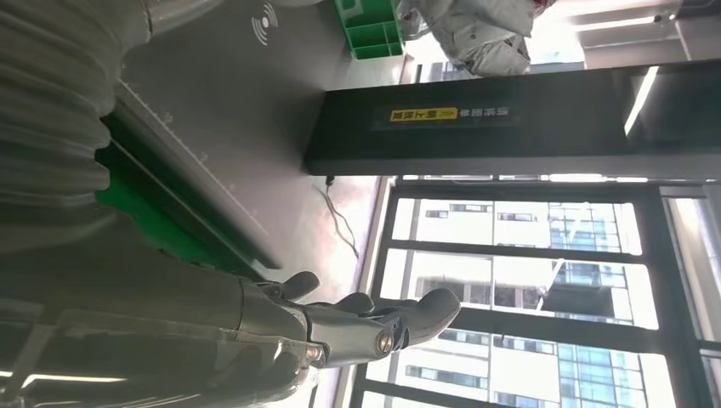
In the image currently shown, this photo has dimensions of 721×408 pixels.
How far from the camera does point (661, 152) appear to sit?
41.3cm

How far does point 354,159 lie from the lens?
0.52 meters
